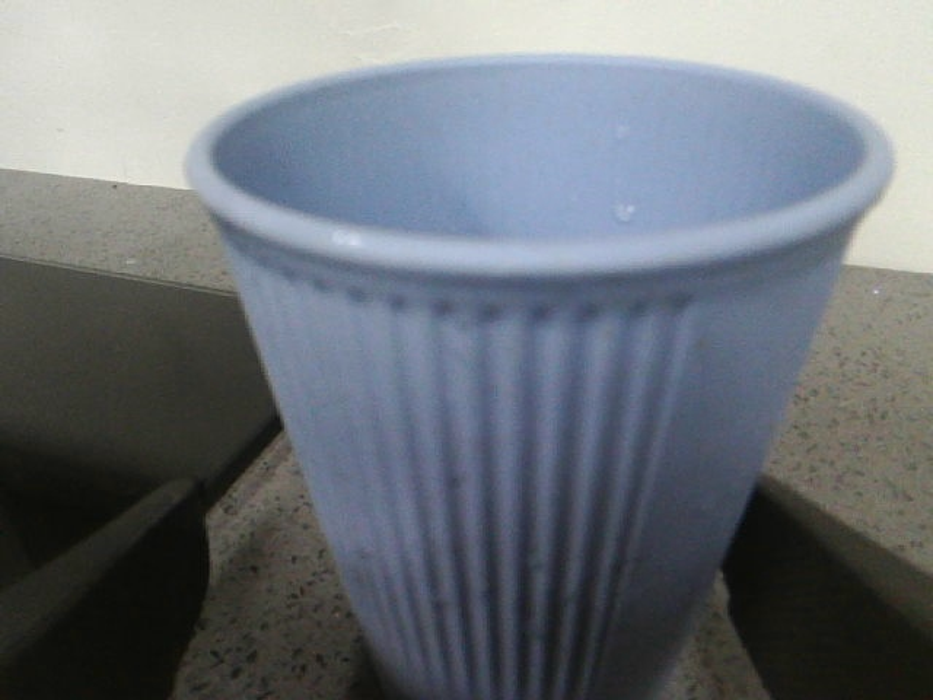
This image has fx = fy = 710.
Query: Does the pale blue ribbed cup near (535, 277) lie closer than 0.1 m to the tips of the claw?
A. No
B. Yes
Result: B
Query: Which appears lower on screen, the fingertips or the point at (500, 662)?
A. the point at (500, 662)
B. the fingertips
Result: A
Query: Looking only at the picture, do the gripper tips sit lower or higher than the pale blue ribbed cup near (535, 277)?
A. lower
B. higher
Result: A
